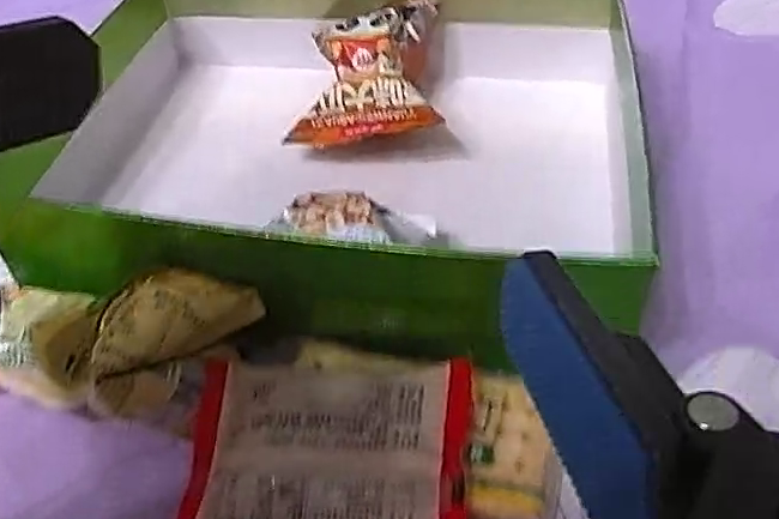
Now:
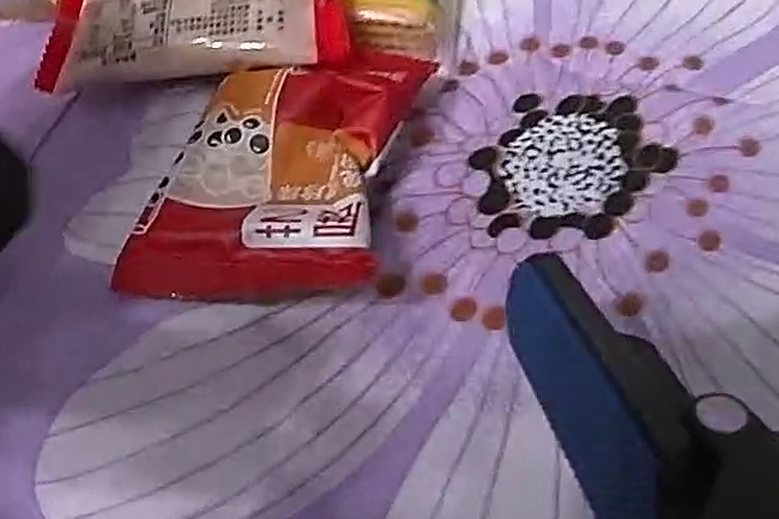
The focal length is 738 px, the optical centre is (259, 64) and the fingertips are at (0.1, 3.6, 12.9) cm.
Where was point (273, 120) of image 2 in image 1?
out of view
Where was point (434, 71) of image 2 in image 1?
out of view
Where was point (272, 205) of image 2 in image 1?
out of view
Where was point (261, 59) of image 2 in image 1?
out of view
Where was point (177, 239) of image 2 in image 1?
out of view
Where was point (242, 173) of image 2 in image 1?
out of view
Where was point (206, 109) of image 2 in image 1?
out of view
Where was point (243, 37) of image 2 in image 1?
out of view
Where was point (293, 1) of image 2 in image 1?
[421, 504]
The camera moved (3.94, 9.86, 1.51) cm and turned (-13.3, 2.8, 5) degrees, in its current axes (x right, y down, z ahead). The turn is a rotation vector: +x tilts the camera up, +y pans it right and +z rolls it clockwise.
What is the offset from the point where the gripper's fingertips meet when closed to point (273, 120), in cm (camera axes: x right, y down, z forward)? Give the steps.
In image 1: out of view, so can't triangulate
Estimated depth: about 18.0 cm
Right of the camera = (x - centre x) * depth / focal length = (273 - 259) * 18.0 / 738 = 0.3 cm
Down from the camera = (y - centre y) * depth / focal length = (120 - 64) * 18.0 / 738 = 1.4 cm
Offset = (right, down, depth) - fingertips = (0.3, 1.4, 18.0) - (0.1, 3.6, 12.9) = (0.2, -2.2, 5.1) cm
Between the fingers? no
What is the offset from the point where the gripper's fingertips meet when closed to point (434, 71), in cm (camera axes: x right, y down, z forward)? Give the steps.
In image 1: out of view, so can't triangulate
Estimated depth: about 18.9 cm
Right of the camera = (x - centre x) * depth / focal length = (434 - 259) * 18.9 / 738 = 4.5 cm
Down from the camera = (y - centre y) * depth / focal length = (71 - 64) * 18.9 / 738 = 0.2 cm
Offset = (right, down, depth) - fingertips = (4.5, 0.2, 18.9) - (0.1, 3.6, 12.9) = (4.4, -3.4, 6.0) cm
Between the fingers? no
